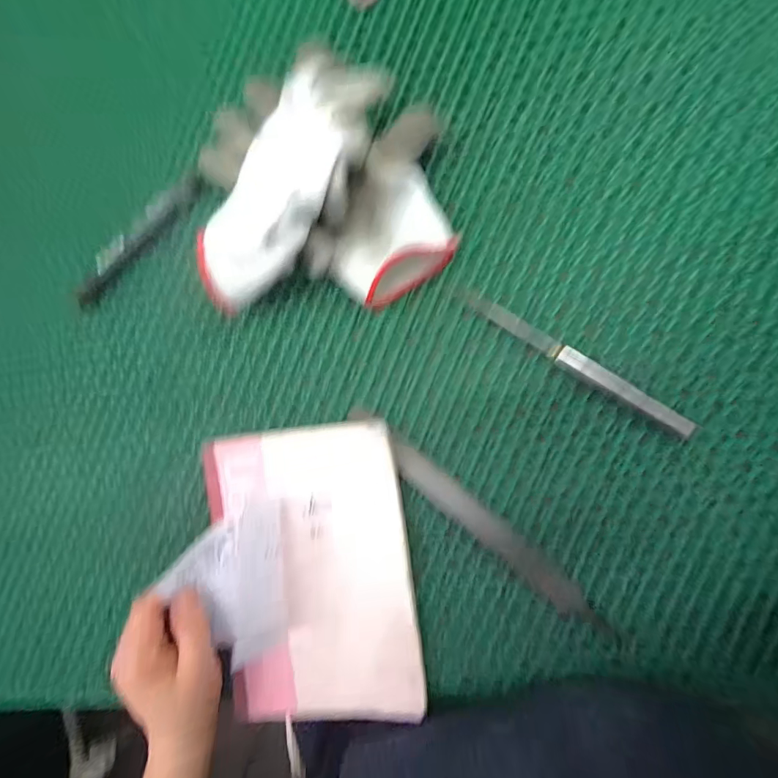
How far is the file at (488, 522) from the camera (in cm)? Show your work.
Edge pixels: (391, 442), (616, 636)
Physical size ≈ 21.2 cm
Apparent size = sqrt((616 - 391)^2 + (636 - 442)^2) = 297 px
Focal length ≈ 420 px
Distance = focal length * physical size / apparent size = 420 * 21.2 / 297 = 30.0 cm
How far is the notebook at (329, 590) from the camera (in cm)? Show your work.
Edge pixels: (294, 428), (334, 718)
Physical size ≈ 21.8 cm
Apparent size = sqrt((334 - 294)^2 + (718 - 428)^2) = 293 px
Distance = focal length * physical size / apparent size = 420 * 21.8 / 293 = 31.2 cm
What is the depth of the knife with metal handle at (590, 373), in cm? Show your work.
Edge pixels: (458, 292), (692, 434)
Physical size ≈ 18.4 cm
Apparent size = sqrt((692 - 458)^2 + (434 - 292)^2) = 274 px
Distance = focal length * physical size / apparent size = 420 * 18.4 / 274 = 28.2 cm
